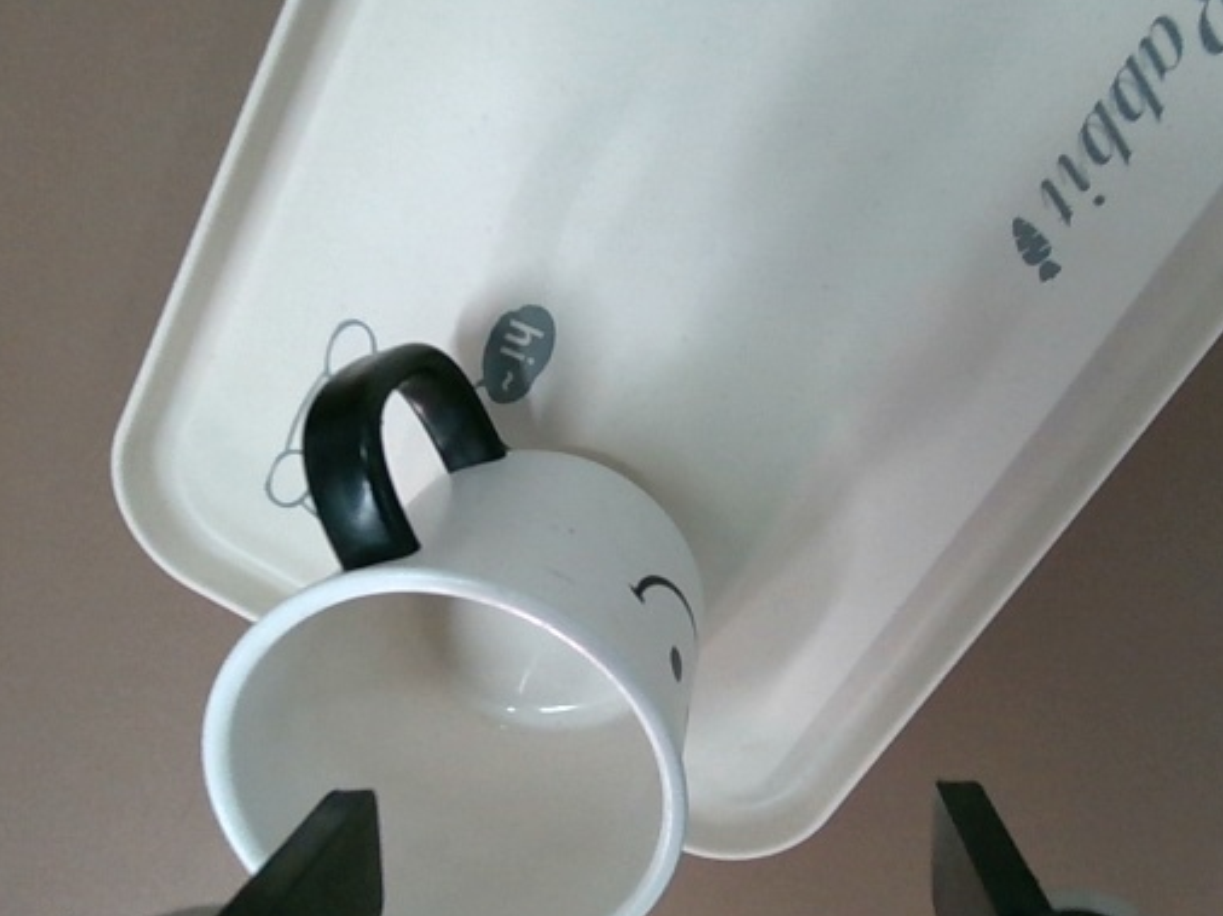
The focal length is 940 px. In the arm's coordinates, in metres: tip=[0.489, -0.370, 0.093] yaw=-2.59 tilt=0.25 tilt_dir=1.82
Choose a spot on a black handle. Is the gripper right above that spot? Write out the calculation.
Black handle: at (361, 513)
Spot straight below the gripper: (671, 758)
Error right in the image: about -0.057 m
Error up in the image: about 0.046 m
Image right, in the arm's axes = (cos(yaw), sin(yaw)) = (cos(-2.59), sin(-2.59)) = (-0.852, -0.524)
Image up, in the arm's axes = (-sin(yaw), cos(yaw)) = (0.524, -0.852)
Move = error right * image right + error up * image up = -0.057 * (-0.852, -0.524) + 0.046 * (0.524, -0.852) = (0.073, -0.009) m
New position = tip + move = (0.489, -0.370) + (0.073, -0.009) = (0.562, -0.379) m
Distance to move = sqrt(0.073^2 + (-0.009)^2) = 0.074 m
Lined up (within 0.02 m)? 0.074 >= 0.02, so no
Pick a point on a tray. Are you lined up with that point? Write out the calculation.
Tray: at (827, 199)
Spot straight below the gripper: (671, 758)
Error right in the image: about 0.031 m
Error up in the image: about 0.096 m
Image right, in the arm's axes = (cos(yaw), sin(yaw)) = (cos(-2.59), sin(-2.59)) = (-0.852, -0.524)
Image up, in the arm's axes = (-sin(yaw), cos(yaw)) = (0.524, -0.852)
Move = error right * image right + error up * image up = 0.031 * (-0.852, -0.524) + 0.096 * (0.524, -0.852) = (0.024, -0.098) m
New position = tip + move = (0.489, -0.370) + (0.024, -0.098) = (0.513, -0.468) m
Distance to move = sqrt(0.024^2 + (-0.098)^2) = 0.101 m
Lined up (within 0.02 m)? 0.101 >= 0.02, so no
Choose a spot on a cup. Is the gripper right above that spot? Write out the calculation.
Cup: at (489, 670)
Spot straight below the gripper: (671, 758)
Error right in the image: about -0.063 m
Error up in the image: about -0.033 m (measured in the arm's xy plane; from this camera angle, the point appears above the landing spot)
Image right, in the arm's axes = (cos(yaw), sin(yaw)) = (cos(-2.59), sin(-2.59)) = (-0.852, -0.524)
Image up, in the arm's axes = (-sin(yaw), cos(yaw)) = (0.524, -0.852)
Move = error right * image right + error up * image up = -0.063 * (-0.852, -0.524) + (-0.033) * (0.524, -0.852) = (0.036, 0.061) m
New position = tip + move = (0.489, -0.370) + (0.036, 0.061) = (0.525, -0.309) m
Distance to move = sqrt(0.036^2 + 0.061^2) = 0.071 m
Lined up (within 0.02 m)? 0.071 >= 0.02, so no
